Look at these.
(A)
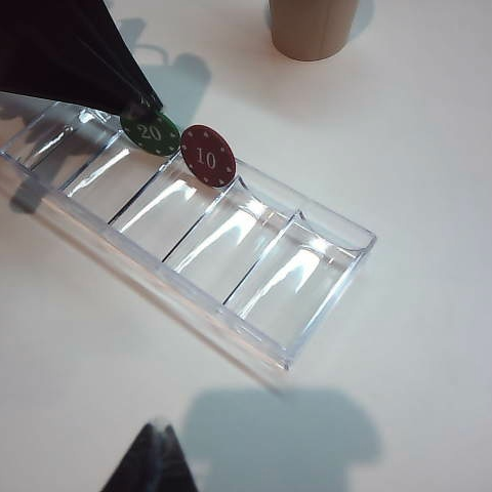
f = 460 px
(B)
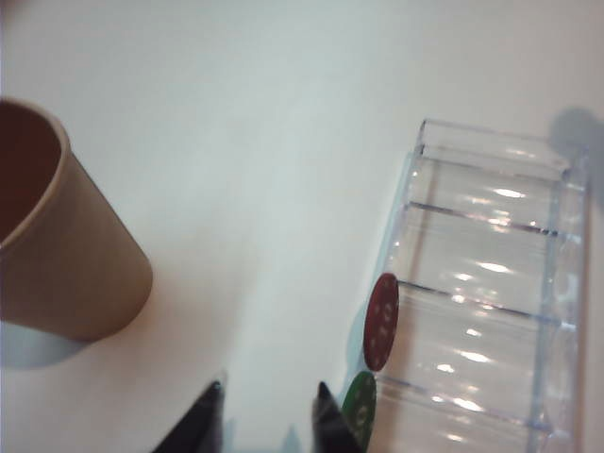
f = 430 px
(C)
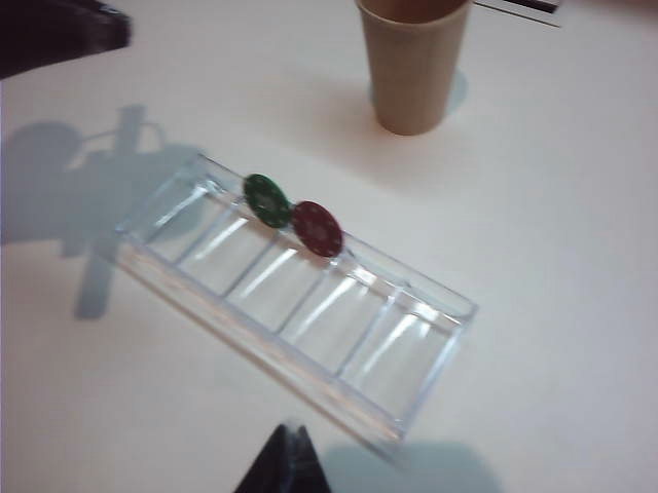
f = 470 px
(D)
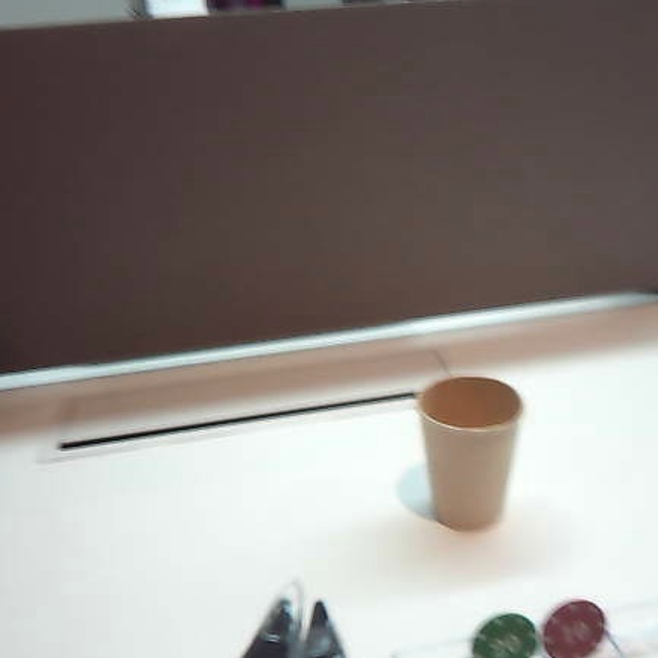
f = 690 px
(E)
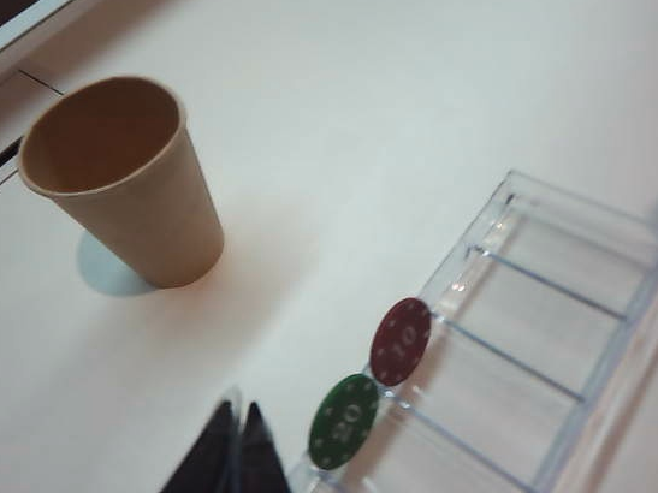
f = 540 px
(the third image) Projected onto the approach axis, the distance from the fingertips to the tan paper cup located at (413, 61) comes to 23.5 cm.
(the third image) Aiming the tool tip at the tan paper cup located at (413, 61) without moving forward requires 5.1 cm right and 2.8 cm up.
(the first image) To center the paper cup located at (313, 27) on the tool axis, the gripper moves 7.2 cm right and 4.5 cm up.
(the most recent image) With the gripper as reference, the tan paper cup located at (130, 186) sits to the left.
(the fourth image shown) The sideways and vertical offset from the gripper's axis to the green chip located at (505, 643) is 8.3 cm right and 23.8 cm down.
